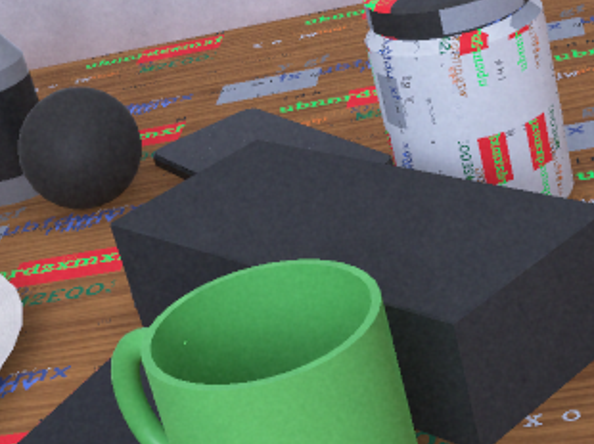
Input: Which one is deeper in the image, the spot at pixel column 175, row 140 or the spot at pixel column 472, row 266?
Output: spot at pixel column 175, row 140
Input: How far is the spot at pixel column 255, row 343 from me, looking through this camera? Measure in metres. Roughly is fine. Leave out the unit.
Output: 0.48
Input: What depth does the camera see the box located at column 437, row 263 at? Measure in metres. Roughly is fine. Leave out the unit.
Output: 0.51
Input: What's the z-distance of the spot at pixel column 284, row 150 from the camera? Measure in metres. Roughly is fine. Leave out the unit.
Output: 0.64
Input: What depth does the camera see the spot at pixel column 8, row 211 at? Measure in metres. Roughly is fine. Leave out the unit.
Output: 0.81
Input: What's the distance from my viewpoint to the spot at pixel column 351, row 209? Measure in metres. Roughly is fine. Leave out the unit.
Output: 0.57
